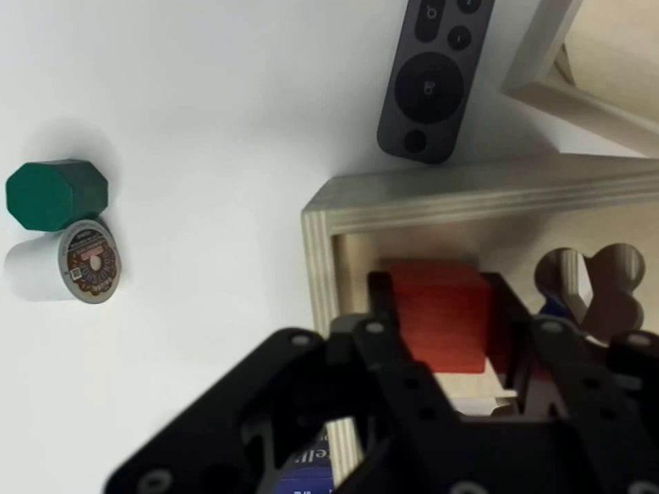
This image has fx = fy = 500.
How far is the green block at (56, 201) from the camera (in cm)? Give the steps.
True span ~ 3.8 cm
Edges: (54, 160), (59, 230)
Span in the image = sqrt((59 - 54)**2 + (230 - 160)**2) = 70 px
Distance from the camera = focal length * true span / span in the image = 500 * 3.8 / 70 = 27.1 cm
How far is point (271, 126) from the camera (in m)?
0.302
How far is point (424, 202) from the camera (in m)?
0.164
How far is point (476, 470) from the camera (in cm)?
7.3
